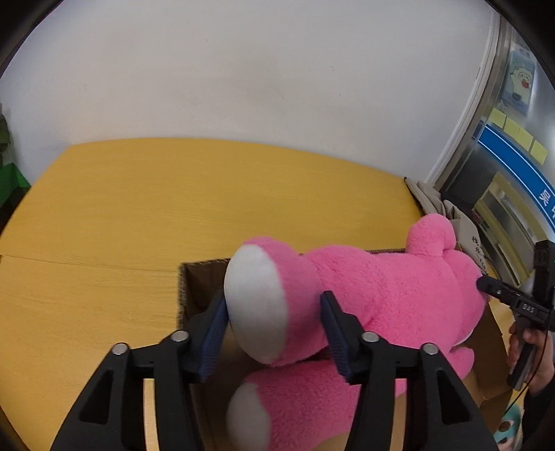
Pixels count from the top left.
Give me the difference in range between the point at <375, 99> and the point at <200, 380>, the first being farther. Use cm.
38.8 centimeters

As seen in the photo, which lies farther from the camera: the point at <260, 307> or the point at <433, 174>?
the point at <433, 174>

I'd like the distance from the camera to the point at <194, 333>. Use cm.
8.0 centimeters

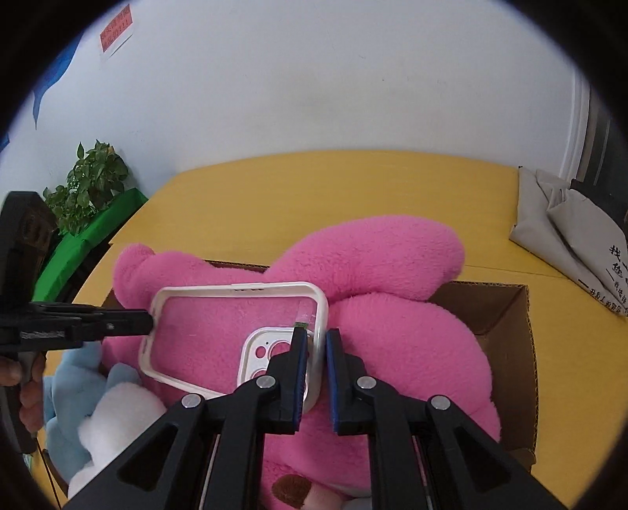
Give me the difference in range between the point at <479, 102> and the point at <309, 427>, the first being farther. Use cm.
28.1 centimeters

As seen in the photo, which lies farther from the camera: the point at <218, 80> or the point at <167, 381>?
the point at <218, 80>

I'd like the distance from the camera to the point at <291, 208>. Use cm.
44.6 centimeters

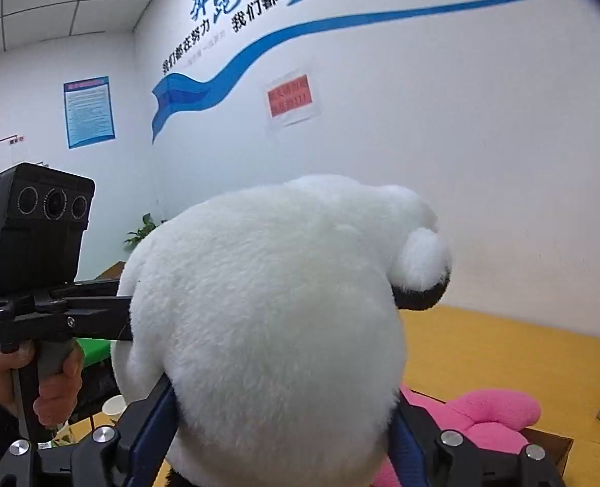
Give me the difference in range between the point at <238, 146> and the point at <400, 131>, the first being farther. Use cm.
59.5 centimeters

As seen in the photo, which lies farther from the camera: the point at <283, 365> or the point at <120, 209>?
the point at <120, 209>

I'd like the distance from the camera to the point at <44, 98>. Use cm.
179.2 centimeters

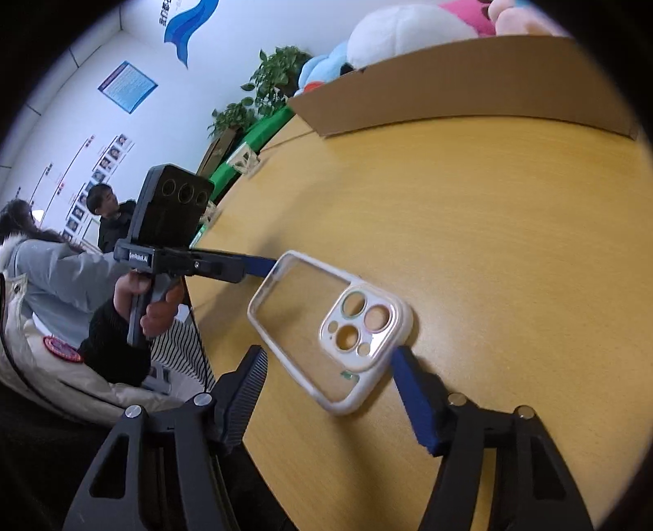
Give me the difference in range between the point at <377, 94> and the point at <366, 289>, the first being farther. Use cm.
7.8 centimeters

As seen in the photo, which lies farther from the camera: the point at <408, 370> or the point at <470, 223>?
the point at <470, 223>

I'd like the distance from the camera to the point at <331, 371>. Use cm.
14.9 centimeters

